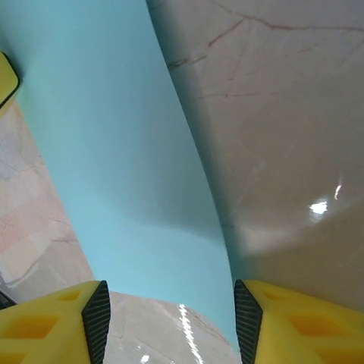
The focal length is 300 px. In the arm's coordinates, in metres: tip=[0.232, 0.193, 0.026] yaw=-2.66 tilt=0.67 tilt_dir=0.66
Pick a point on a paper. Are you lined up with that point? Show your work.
Paper: at (117, 152)
Where the gripper would land if lowered straight down: (202, 260)
Error right in the picture ≈ -0.037 m
Error up in the picture ≈ 0.032 m
Picture right, in the arm's axes = (cos(yaw), sin(yaw)) = (cos(-2.66), sin(-2.66)) = (-0.886, -0.463)
Picture up, in the arm's axes = (-sin(yaw), cos(yaw)) = (0.463, -0.886)
Move = error right * picture right + error up * picture up = -0.037 * (-0.886, -0.463) + 0.032 * (0.463, -0.886) = (0.048, -0.011) m
New position = tip + move = (0.232, 0.193) + (0.048, -0.011) = (0.280, 0.182) m
Distance to move = sqrt(0.048^2 + (-0.011)^2) = 0.049 m
Lined up (within 0.02 m)? 0.049 >= 0.02, so no
